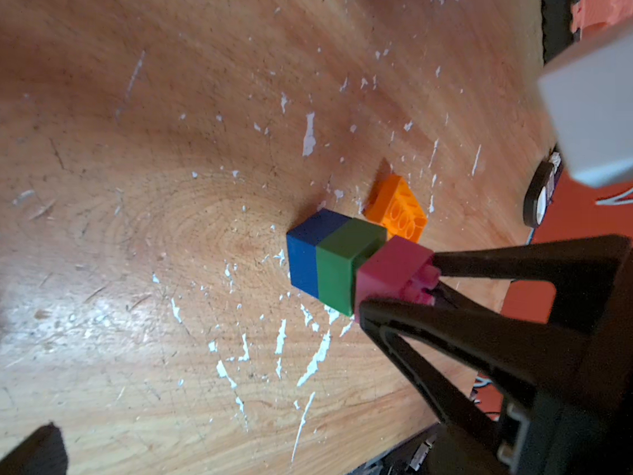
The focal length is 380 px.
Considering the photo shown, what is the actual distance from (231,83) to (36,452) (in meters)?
0.124

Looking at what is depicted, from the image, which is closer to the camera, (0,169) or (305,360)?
(0,169)

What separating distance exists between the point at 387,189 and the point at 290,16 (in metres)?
0.118

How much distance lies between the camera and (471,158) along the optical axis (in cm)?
37.5

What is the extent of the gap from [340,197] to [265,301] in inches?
2.81

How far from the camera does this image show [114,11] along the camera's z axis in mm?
100

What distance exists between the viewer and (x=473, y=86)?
33.0 centimetres

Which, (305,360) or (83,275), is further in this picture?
(305,360)

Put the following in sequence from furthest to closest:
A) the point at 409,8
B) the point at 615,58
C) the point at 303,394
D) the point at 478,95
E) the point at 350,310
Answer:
the point at 478,95
the point at 303,394
the point at 409,8
the point at 350,310
the point at 615,58

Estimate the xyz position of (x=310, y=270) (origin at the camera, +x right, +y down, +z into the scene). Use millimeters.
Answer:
(-4, 15, 188)

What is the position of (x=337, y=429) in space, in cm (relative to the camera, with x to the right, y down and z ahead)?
(1.4, 14.4, 31.1)

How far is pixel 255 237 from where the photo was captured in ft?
0.571

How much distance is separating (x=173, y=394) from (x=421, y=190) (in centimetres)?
22.8

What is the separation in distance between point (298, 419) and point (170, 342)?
0.137 meters

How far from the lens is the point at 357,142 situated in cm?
21.9

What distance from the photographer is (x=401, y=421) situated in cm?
44.1

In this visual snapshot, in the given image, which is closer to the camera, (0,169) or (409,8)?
(0,169)

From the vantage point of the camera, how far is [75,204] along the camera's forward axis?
0.343ft

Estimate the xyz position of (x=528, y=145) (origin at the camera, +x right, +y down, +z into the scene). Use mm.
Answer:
(257, -109, 527)

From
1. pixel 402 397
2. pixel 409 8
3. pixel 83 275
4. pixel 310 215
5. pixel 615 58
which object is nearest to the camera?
pixel 615 58

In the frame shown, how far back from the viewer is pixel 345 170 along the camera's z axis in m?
0.218

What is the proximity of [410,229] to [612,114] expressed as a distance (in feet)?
0.623

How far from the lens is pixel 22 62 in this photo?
3.33 inches
